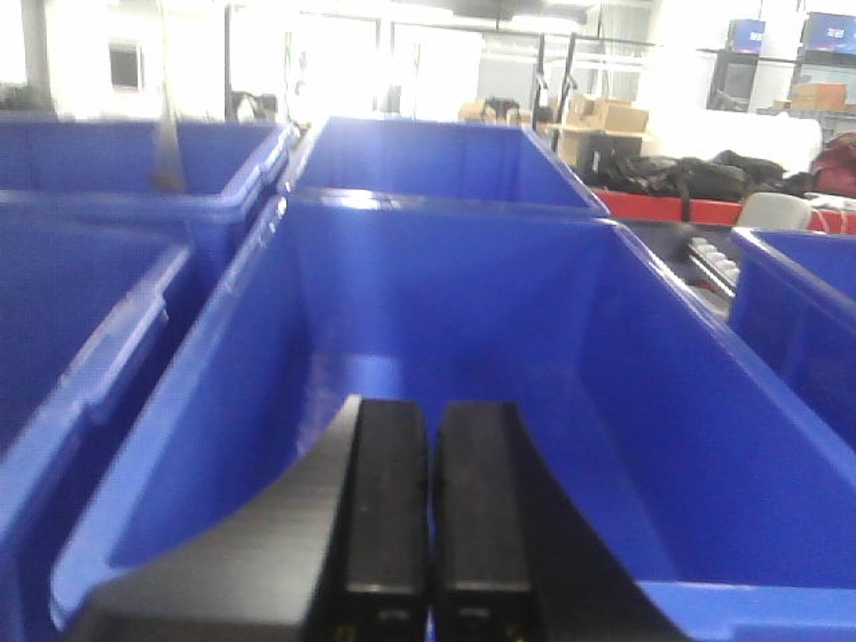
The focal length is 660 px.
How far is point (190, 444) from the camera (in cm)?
33.8
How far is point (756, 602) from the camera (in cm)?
24.8
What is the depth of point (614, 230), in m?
0.640
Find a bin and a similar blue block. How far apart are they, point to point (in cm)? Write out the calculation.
Bin: at (495, 166), depth ~ 107.5 cm
Similar blue block: at (717, 487), depth ~ 42.2 cm
Offset across the image ~ 33.4 cm
Depth offset = 107.5 - 42.2 = 65.3 cm
Total distance = sqrt(offset across the image**2 + depth offset**2) = sqrt(33.4**2 + 65.3**2) = 73.3 cm
